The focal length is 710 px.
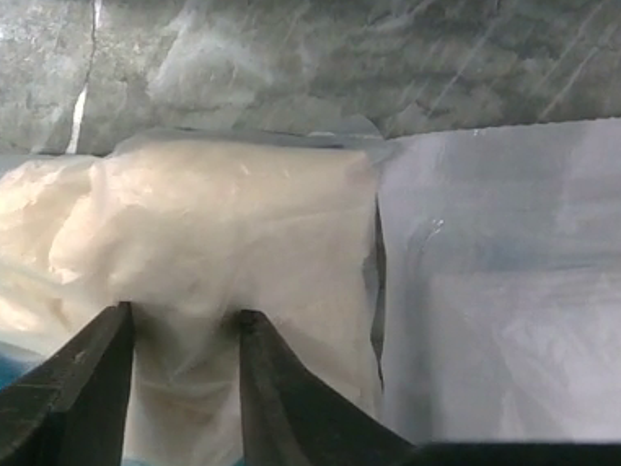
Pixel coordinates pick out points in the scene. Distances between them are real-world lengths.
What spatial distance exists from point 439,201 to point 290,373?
6.2 centimetres

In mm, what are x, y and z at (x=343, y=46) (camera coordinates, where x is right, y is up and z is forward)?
(6, 38, 146)

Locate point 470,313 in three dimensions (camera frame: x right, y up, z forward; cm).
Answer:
(3.3, -1.7, 15.3)

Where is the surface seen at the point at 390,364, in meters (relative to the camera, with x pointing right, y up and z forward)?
(0.017, -0.029, 0.160)

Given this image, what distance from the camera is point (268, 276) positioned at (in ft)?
0.450

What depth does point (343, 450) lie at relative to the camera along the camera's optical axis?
0.254ft

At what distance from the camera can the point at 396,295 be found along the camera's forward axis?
0.516 ft

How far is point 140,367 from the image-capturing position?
5.55 inches

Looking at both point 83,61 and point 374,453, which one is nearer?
point 374,453

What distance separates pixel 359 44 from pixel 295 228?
0.041 meters

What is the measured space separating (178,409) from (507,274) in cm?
7.3

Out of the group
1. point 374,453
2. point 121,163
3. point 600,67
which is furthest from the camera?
point 600,67

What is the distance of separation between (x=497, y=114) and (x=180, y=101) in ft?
0.214

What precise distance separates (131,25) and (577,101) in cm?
9.2

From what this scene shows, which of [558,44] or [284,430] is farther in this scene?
[558,44]

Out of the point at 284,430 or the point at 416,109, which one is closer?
the point at 284,430

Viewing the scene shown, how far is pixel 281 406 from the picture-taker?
9.1 centimetres

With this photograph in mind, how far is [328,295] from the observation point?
5.61 inches

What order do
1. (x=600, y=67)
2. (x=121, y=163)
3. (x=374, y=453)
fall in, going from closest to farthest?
(x=374, y=453) < (x=121, y=163) < (x=600, y=67)

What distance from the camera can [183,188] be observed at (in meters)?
0.130

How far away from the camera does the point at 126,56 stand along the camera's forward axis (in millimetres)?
142

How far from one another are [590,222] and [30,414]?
0.382 ft

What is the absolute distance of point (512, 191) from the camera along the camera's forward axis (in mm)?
151
